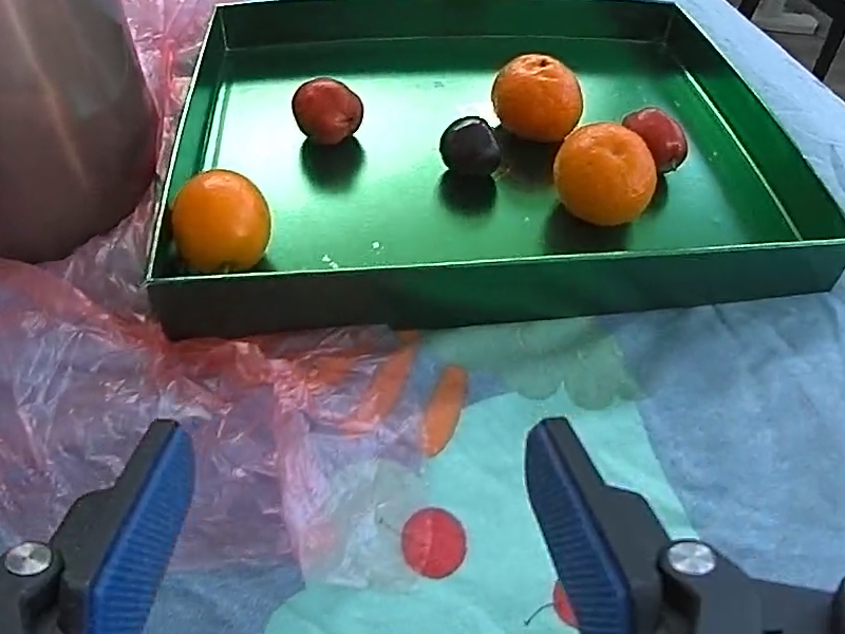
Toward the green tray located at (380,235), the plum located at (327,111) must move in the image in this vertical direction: down.
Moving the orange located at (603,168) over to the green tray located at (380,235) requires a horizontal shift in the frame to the left.
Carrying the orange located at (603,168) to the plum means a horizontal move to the left in the frame.
